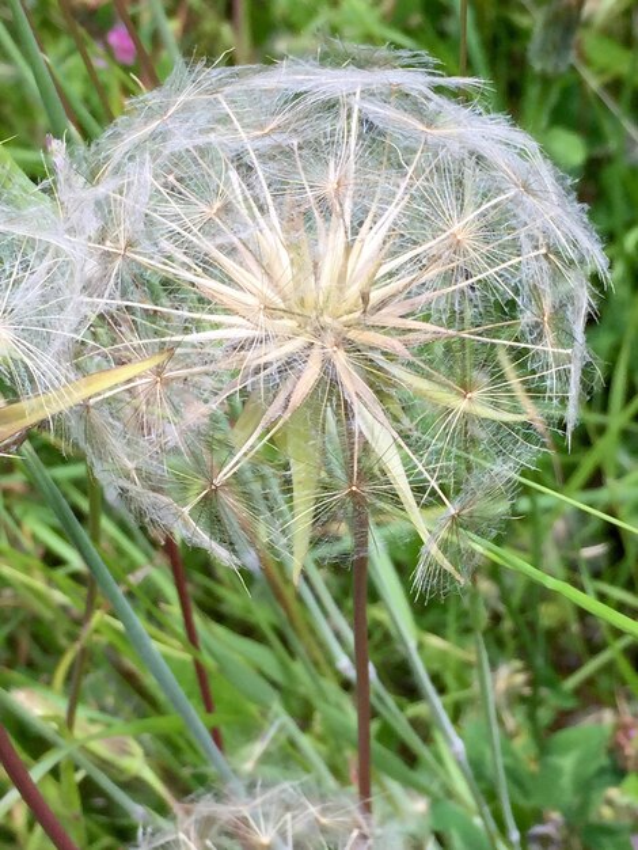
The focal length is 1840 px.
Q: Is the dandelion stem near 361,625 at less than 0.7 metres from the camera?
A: Yes
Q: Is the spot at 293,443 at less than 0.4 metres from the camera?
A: Yes
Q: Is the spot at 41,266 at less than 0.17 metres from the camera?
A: No
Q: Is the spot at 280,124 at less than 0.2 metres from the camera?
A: No
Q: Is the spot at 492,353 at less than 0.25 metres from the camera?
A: No
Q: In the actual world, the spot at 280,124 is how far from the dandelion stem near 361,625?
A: Around 9.9 centimetres.
